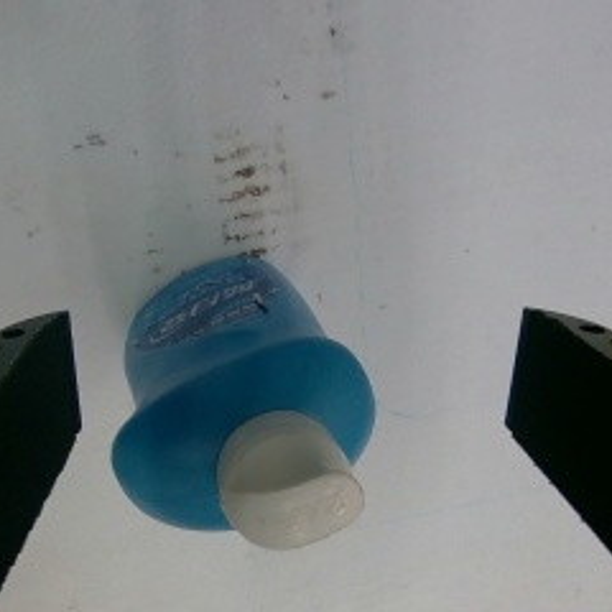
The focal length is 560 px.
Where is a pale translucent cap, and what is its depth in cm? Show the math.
Pixel: (291, 501)
Edges: (252, 419), (313, 540)
Apparent size = √((313 − 252)² + (540 − 419)²) = 136 px
Real size ≈ 3.3 cm
Depth = focal length × real size ÷ apparent size = 560 × 3.3 ÷ 136 = 13.6 cm
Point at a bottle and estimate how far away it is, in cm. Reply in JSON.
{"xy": [243, 437], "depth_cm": 14.4}
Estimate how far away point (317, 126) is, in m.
0.30
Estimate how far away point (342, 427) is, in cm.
16.5
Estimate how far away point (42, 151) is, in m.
0.29
